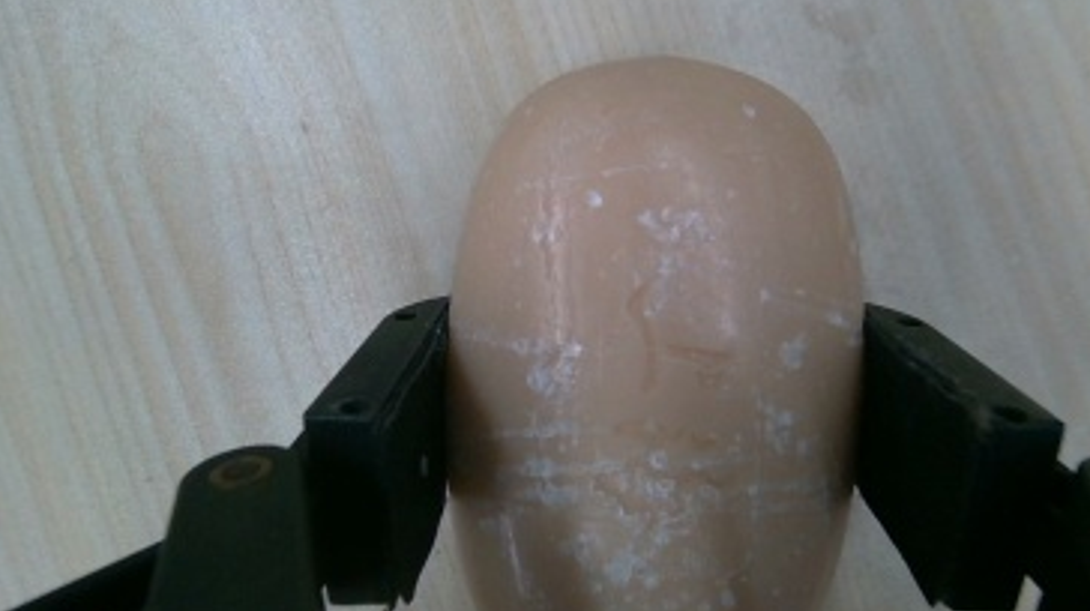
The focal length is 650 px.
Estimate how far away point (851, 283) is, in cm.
8.1
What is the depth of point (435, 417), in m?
0.081
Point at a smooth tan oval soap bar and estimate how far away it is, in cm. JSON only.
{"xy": [651, 366], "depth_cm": 7.2}
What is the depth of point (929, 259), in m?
0.112
